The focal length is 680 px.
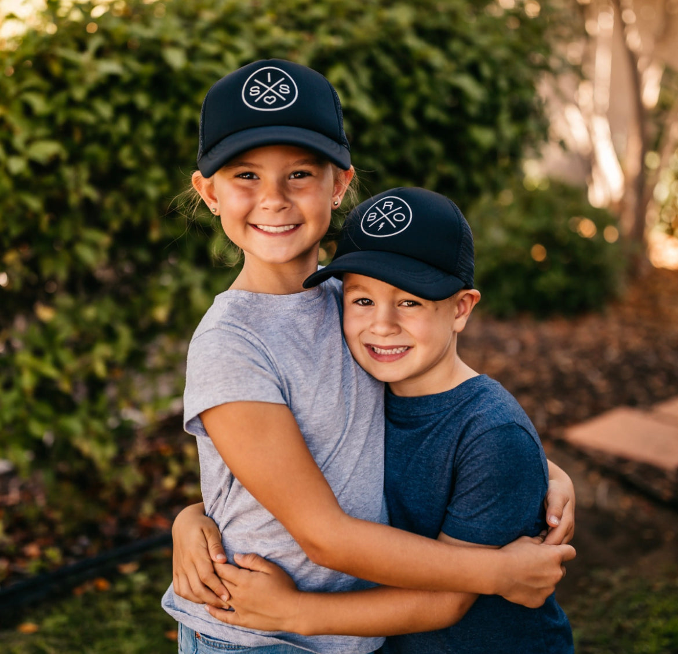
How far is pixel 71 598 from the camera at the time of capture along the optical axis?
2.97 metres

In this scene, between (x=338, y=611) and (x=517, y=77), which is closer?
(x=338, y=611)

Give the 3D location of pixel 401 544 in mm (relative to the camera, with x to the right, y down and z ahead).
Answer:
(122, 427, 1333)

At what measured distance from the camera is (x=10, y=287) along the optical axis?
305 cm

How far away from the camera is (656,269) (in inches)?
340

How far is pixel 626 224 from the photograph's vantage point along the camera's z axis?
8352 mm

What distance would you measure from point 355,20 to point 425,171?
90cm

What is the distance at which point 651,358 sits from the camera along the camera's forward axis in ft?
19.5

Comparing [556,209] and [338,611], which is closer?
[338,611]

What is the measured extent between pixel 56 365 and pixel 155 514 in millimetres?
1012

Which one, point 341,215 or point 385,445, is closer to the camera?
point 385,445

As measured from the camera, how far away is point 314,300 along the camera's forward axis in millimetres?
1538

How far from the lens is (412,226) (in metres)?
1.50

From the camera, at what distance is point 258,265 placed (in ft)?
5.10

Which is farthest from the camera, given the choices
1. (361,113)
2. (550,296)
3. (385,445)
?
(550,296)

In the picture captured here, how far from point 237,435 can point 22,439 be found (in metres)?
2.15

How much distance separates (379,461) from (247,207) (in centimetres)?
65

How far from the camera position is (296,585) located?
149 cm

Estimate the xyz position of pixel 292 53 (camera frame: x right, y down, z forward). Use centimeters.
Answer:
(-21, -125, 312)

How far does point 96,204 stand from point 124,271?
390mm

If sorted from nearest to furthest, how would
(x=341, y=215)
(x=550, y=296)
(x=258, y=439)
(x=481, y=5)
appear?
(x=258, y=439) < (x=341, y=215) < (x=481, y=5) < (x=550, y=296)

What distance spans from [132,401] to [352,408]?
2.16 metres

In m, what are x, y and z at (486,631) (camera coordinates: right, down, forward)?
(0.33, 0.68, 1.51)
